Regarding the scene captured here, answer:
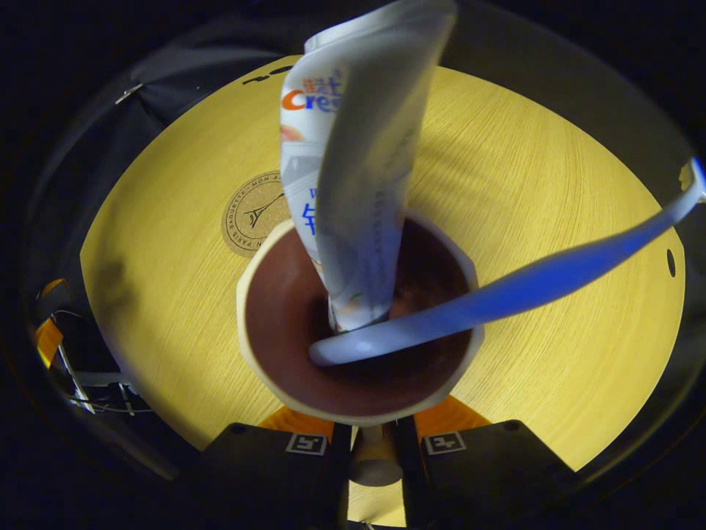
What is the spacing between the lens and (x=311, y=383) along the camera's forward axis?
8.0 centimetres

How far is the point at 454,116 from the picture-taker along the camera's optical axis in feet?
0.645

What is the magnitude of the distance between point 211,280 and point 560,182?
363 millimetres

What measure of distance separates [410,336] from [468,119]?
0.876 feet

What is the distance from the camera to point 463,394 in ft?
0.441

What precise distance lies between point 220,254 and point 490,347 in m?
0.240

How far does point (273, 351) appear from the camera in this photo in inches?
3.14

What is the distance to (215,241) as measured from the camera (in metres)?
0.199

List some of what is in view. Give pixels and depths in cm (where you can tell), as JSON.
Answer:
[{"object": "cup", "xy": [246, 308], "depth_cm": 7.5}, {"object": "coaster", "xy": [255, 213], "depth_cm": 19.8}, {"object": "toothpaste tube", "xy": [354, 148]}]

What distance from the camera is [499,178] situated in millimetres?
171

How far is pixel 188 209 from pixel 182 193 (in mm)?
43

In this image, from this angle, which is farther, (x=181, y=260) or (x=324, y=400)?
(x=181, y=260)

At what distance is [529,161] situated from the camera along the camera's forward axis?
171 mm

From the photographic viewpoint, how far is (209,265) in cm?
19.4

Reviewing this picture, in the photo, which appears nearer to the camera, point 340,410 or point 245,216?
point 340,410

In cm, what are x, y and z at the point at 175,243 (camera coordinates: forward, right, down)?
(21.0, -20.1, -2.9)

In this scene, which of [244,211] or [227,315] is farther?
[244,211]

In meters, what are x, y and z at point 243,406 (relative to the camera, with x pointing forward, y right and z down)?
(0.156, -0.099, 0.138)
